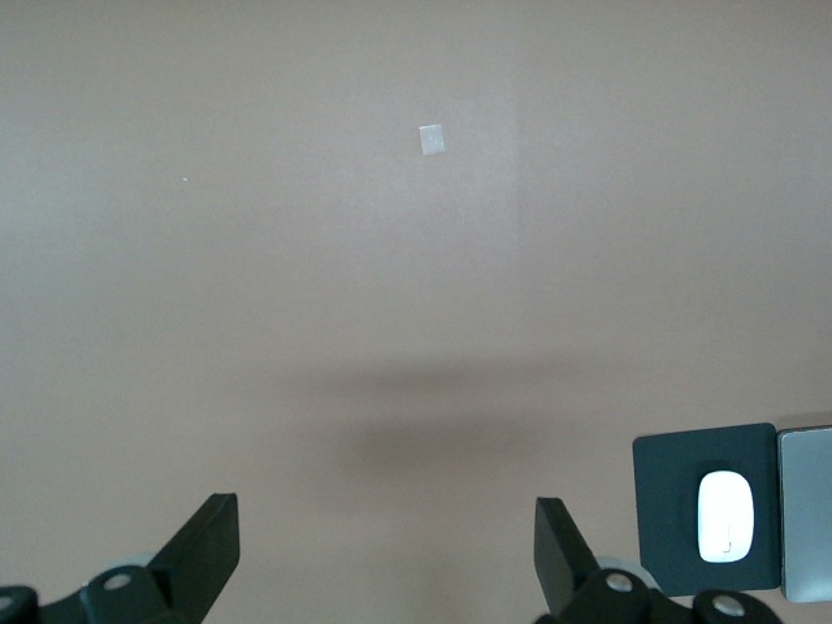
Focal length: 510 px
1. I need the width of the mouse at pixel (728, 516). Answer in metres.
0.061m
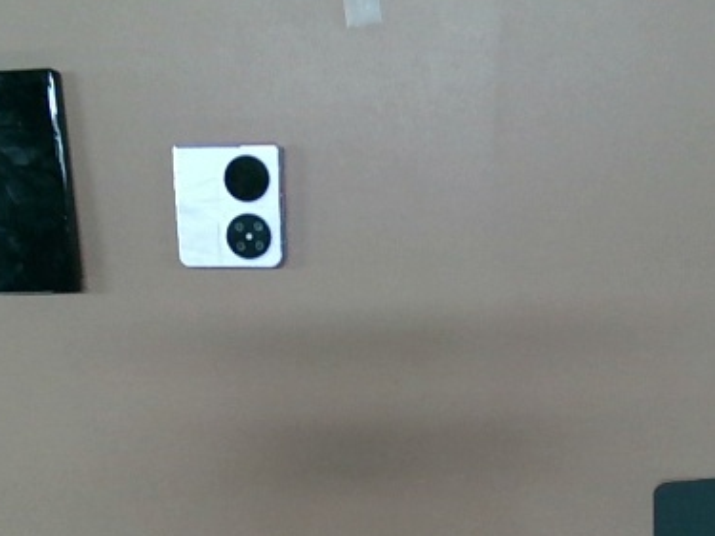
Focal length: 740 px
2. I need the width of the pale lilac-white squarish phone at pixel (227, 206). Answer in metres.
0.077m
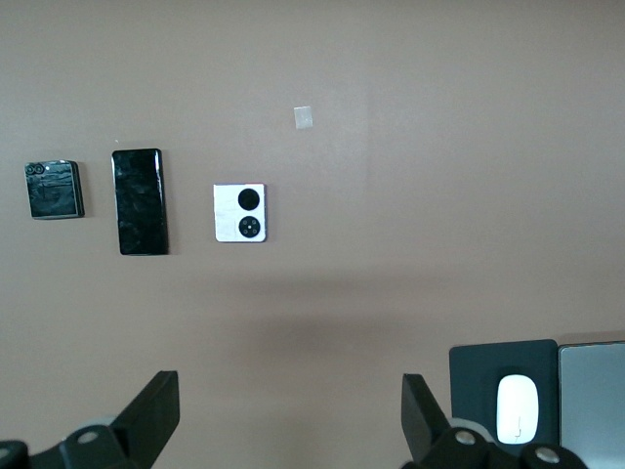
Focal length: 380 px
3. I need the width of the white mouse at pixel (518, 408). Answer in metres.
0.062m
